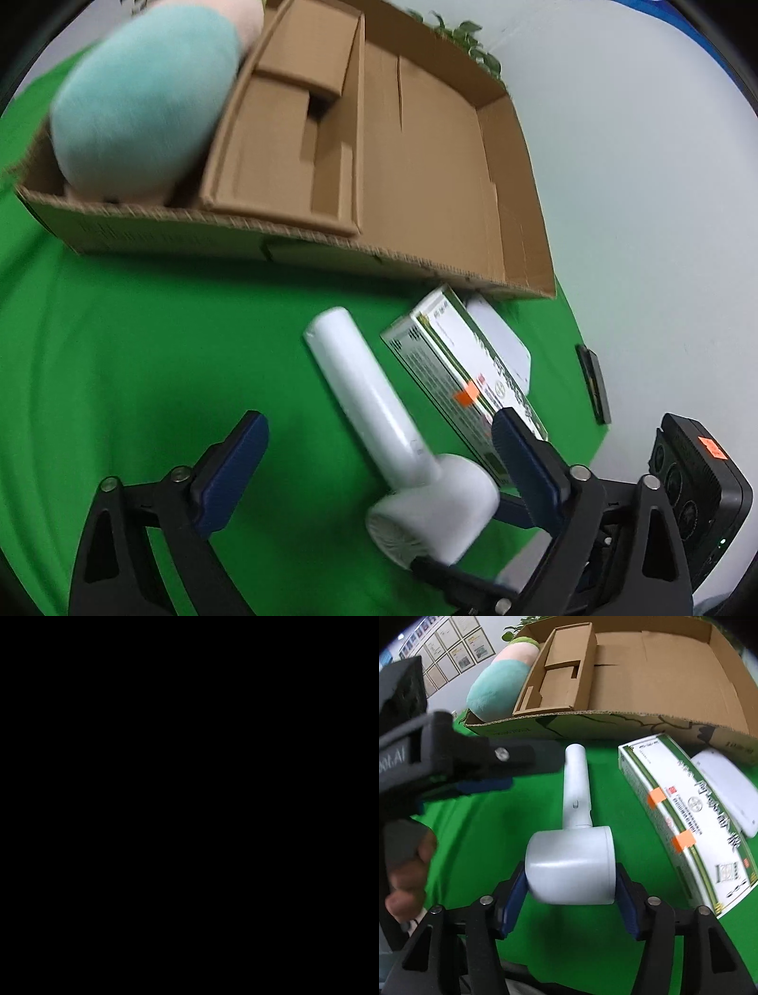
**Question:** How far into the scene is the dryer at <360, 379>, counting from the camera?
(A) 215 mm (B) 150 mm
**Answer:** (B)

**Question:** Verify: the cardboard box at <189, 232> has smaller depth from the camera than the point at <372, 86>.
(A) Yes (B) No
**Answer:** (A)

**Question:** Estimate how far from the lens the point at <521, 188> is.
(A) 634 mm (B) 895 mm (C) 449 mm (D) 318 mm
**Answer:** (D)

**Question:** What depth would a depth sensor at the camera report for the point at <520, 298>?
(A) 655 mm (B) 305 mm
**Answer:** (B)

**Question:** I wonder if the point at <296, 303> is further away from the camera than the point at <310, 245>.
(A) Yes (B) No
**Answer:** (A)

